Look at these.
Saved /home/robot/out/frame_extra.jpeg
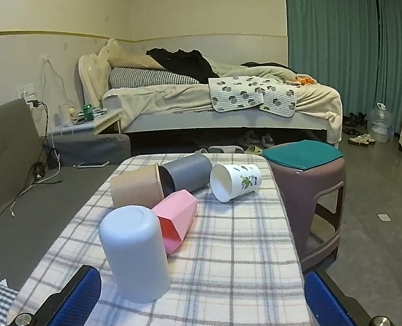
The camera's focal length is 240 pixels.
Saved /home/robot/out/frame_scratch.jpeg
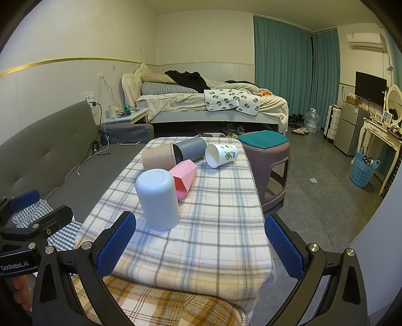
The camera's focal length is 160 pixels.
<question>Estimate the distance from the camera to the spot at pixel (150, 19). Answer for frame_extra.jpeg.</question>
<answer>2.96 metres</answer>
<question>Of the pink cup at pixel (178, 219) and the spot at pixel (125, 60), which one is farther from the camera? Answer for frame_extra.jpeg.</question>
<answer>the spot at pixel (125, 60)</answer>
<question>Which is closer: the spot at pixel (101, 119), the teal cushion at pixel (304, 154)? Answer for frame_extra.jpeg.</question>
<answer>the teal cushion at pixel (304, 154)</answer>
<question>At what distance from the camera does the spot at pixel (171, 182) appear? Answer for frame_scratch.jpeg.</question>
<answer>0.25 metres</answer>
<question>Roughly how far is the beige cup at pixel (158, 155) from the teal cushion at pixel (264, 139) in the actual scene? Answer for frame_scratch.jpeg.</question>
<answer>0.59 metres</answer>
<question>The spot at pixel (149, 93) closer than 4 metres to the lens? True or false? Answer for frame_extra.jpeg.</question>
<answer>true</answer>
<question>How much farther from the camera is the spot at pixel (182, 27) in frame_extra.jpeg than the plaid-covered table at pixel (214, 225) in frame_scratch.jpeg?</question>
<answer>2.72 metres</answer>
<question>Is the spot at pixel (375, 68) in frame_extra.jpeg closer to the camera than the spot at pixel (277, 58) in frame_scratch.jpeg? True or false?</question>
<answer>false</answer>
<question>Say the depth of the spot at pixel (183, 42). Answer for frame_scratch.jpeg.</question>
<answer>2.46 metres</answer>
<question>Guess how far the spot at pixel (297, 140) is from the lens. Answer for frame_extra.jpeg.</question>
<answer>2.22 metres</answer>
